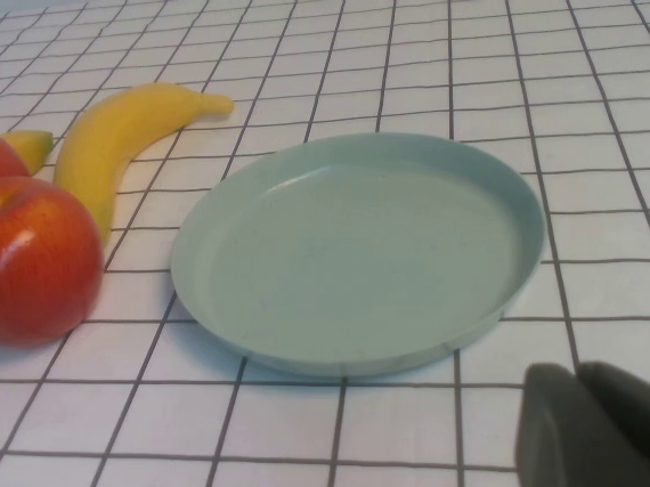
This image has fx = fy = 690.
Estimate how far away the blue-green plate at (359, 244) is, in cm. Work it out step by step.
True size: about 18.6 cm
Edge pixels: (172, 269), (544, 242)
Size in the image = sqrt((544 - 172)^2 + (269 - 242)^2) = 373 px
Depth = focal length * true size / size in the image = 690 * 18.6 / 373 = 34.4 cm
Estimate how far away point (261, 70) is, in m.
0.58
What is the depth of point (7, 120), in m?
0.57
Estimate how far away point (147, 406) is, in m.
0.31
